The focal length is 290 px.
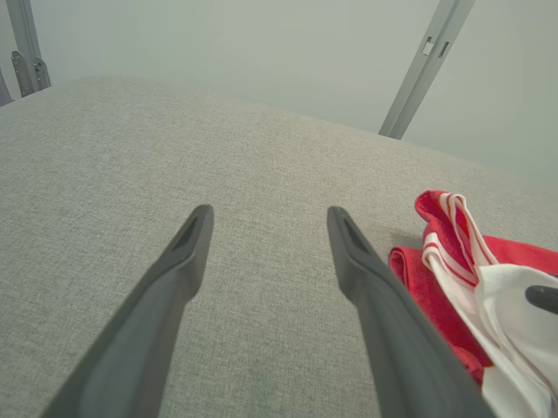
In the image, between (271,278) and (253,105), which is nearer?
(271,278)

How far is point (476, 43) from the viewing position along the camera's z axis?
0.646 m

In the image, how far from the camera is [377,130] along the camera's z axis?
787 millimetres

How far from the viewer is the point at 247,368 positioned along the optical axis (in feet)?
0.538

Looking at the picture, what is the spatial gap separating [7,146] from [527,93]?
1.012 metres

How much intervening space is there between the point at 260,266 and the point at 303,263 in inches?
1.32

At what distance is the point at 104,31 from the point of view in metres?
0.668

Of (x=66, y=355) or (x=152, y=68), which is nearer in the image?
(x=66, y=355)

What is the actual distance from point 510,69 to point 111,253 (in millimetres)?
900

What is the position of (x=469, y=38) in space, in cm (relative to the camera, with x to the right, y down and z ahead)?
(43.4, -38.9, 63.9)

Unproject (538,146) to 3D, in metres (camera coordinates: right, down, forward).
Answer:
(0.707, -0.172, 0.782)

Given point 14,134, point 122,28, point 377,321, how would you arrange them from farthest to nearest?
point 122,28
point 14,134
point 377,321

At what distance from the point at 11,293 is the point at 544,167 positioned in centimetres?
114.5

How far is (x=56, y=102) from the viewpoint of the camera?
32.4 cm

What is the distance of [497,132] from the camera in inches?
30.31

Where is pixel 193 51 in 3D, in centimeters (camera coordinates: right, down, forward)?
(-21.7, -40.0, 69.1)

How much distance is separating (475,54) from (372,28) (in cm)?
25.2

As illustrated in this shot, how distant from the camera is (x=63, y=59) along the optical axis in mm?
717

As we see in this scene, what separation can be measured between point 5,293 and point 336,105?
75.1 cm

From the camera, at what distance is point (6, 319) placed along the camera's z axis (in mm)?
149

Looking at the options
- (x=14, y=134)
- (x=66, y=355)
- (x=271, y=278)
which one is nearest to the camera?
(x=66, y=355)

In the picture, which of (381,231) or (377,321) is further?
(381,231)

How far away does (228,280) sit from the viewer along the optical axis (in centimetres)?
19.5
